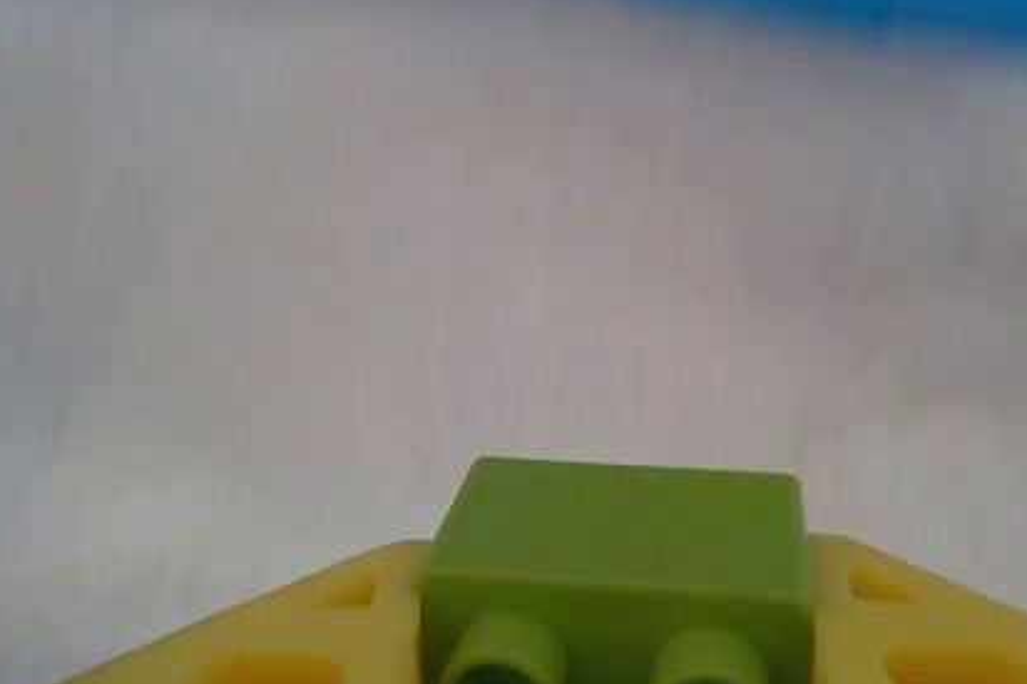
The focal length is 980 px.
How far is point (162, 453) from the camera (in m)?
0.268
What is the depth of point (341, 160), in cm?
28.5
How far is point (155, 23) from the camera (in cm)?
30.7
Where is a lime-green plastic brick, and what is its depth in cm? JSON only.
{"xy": [617, 613], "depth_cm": 7.2}
